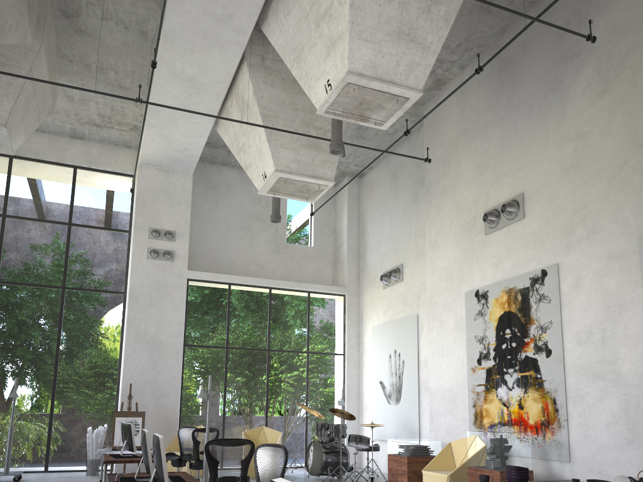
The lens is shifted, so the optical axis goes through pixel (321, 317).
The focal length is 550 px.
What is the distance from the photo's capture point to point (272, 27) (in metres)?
9.00

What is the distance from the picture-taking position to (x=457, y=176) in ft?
37.2

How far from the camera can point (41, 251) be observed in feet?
90.7

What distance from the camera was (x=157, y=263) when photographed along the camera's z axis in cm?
1412

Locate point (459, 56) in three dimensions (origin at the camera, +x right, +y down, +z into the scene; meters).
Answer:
(2.76, -5.23, 11.04)

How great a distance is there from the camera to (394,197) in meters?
14.7

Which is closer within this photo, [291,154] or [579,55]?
[579,55]

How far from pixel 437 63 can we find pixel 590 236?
17.5 ft

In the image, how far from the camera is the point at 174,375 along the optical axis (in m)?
13.8

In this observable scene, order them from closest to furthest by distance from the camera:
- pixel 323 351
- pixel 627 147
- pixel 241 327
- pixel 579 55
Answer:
pixel 627 147, pixel 579 55, pixel 241 327, pixel 323 351

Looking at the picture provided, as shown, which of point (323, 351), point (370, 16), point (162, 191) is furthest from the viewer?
point (323, 351)

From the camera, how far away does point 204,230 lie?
15543mm

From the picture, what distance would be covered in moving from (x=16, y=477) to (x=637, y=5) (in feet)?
44.6

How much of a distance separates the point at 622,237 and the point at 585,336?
1478 mm

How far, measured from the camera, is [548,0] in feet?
30.4

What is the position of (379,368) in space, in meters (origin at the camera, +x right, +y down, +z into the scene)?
(1.55, 1.34, 14.69)

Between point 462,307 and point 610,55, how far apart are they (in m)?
4.79

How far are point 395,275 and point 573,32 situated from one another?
7.42 metres

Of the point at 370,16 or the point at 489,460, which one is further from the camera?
the point at 489,460

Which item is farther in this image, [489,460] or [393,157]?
[489,460]

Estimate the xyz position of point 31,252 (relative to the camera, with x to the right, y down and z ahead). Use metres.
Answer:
(-15.48, -3.48, 29.47)

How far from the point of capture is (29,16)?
8048 mm

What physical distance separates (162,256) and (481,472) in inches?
381
